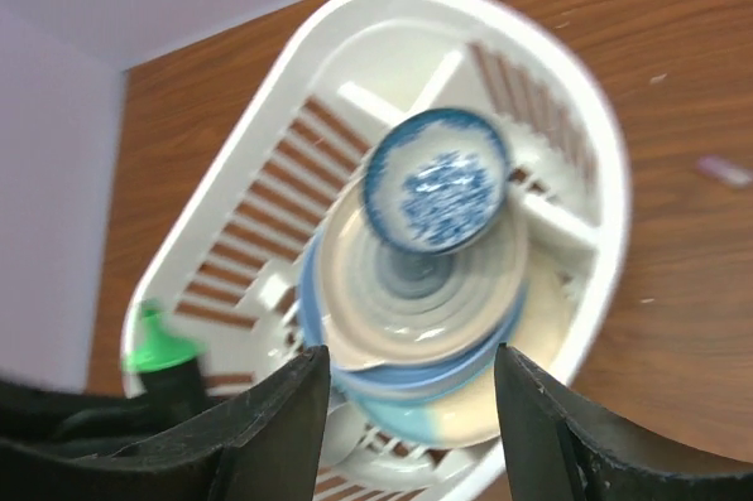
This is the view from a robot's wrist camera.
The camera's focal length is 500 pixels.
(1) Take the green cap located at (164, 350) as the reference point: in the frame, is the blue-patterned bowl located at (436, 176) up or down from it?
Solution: up
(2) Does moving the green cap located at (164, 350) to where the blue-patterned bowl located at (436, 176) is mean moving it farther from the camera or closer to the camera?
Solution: farther
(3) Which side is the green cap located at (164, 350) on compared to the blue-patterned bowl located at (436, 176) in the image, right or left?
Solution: left
